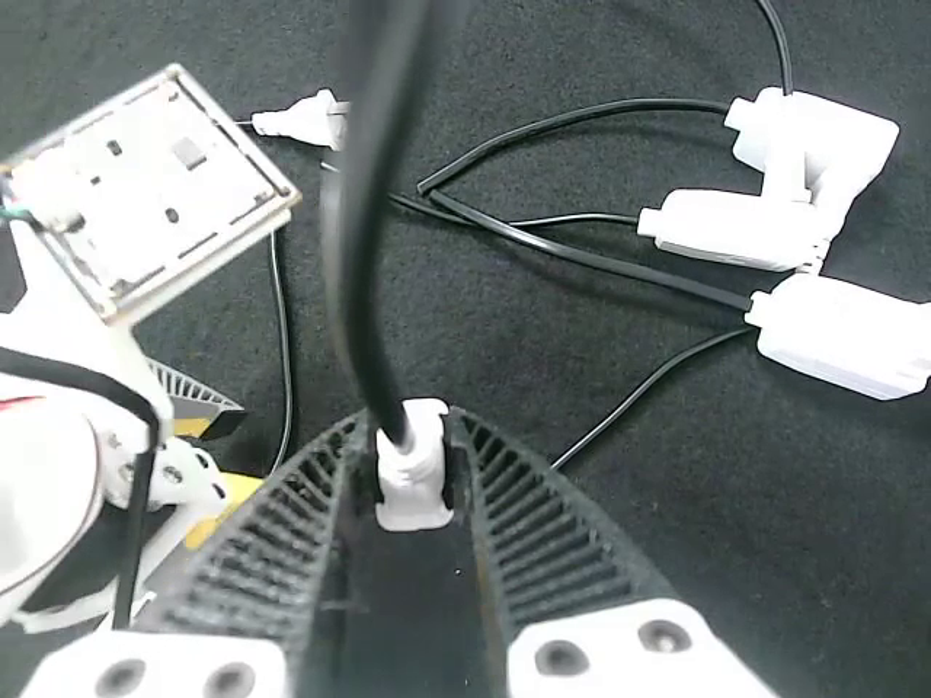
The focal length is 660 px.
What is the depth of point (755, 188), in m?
0.256
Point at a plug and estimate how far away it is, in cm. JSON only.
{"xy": [412, 473], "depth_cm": 12.3}
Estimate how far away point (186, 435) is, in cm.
23.2
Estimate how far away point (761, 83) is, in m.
0.273
